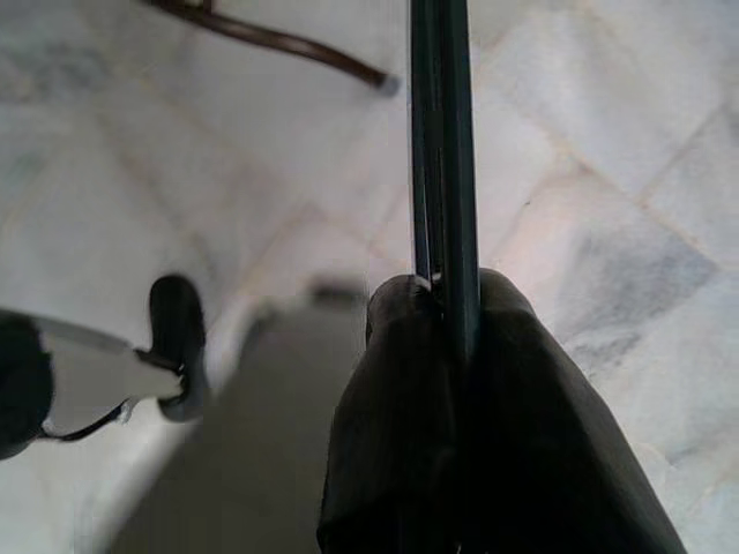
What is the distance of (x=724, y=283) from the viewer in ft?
1.984

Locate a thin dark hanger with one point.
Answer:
[440,139]

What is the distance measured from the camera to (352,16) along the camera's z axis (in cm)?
56.3

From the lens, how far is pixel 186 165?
1.956ft

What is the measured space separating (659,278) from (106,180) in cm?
72.7

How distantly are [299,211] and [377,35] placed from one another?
23.5 cm

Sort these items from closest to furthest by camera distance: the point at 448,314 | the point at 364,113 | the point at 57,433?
the point at 448,314 < the point at 57,433 < the point at 364,113

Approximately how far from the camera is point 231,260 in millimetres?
603

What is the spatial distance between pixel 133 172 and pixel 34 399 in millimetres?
345

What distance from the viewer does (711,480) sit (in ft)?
2.049

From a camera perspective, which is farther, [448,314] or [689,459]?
[689,459]

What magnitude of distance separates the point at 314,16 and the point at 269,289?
339 mm

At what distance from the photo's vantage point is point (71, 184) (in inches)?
23.70

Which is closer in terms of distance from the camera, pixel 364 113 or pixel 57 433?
pixel 57 433

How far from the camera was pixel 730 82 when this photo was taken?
582mm

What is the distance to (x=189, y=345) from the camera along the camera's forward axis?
1.945 ft

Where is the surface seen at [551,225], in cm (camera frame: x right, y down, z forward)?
(23.3, -6.0, 59.5)

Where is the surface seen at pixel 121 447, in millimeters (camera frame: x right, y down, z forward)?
(-326, 231, 616)
